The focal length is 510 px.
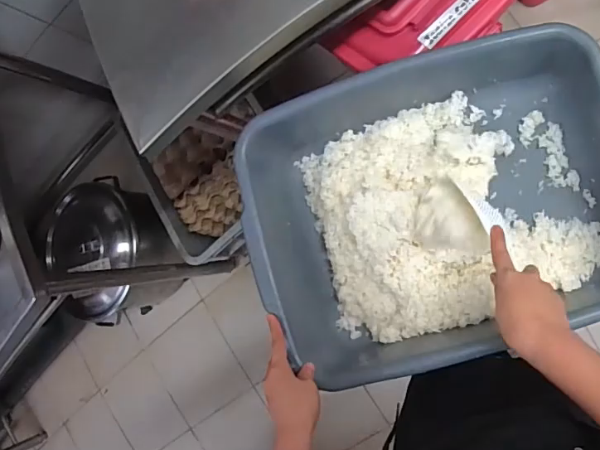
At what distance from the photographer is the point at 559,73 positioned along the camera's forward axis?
0.60 m

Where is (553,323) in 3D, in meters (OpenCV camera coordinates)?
(0.235, 0.090, 0.428)

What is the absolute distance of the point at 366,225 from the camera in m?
0.68

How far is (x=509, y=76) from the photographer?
65.4 centimetres

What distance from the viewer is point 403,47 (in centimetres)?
78.3

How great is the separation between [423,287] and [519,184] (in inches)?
8.05

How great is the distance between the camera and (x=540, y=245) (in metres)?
0.65

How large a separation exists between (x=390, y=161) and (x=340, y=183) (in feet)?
0.26

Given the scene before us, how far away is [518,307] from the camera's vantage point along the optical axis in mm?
445

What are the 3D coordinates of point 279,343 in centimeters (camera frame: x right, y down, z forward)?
(-2.9, 14.4, 62.3)

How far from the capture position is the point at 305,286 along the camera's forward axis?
0.72m

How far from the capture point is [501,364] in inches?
21.03

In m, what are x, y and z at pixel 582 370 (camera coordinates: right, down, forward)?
(0.235, 0.122, 0.368)

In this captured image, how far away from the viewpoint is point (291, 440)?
506 millimetres
